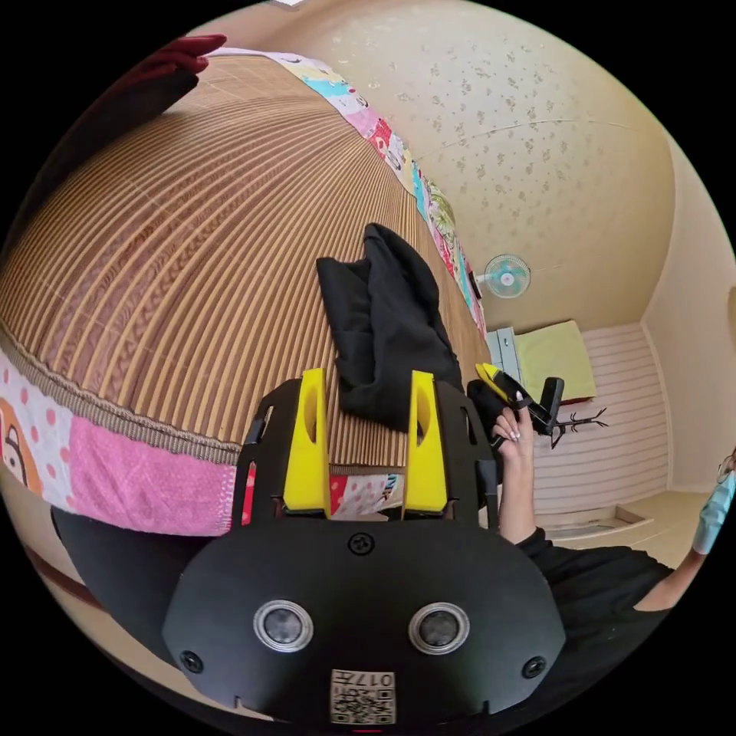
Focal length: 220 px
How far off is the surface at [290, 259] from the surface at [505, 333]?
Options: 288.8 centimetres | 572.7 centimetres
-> 288.8 centimetres
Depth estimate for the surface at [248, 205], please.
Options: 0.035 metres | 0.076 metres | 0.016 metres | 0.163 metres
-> 0.163 metres
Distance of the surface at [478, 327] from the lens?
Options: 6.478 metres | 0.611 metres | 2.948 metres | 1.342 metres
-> 1.342 metres
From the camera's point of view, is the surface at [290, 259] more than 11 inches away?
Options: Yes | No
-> No
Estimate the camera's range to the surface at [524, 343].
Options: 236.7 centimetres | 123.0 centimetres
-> 236.7 centimetres
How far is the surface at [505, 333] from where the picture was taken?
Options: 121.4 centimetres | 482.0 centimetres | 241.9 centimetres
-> 241.9 centimetres
